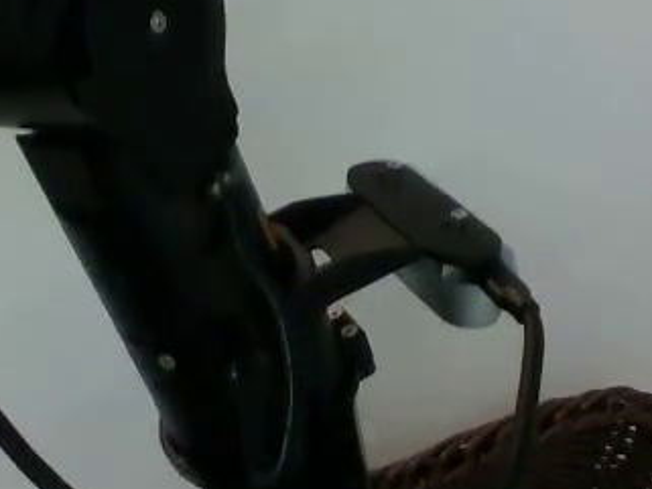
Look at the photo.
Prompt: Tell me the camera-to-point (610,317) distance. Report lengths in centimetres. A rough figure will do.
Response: 61 cm.

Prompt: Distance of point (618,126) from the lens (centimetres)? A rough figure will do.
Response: 66 cm.

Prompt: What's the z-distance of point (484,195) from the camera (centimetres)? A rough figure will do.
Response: 63 cm.

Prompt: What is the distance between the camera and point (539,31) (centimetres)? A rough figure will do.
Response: 68 cm.

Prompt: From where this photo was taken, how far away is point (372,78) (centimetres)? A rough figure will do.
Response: 65 cm.

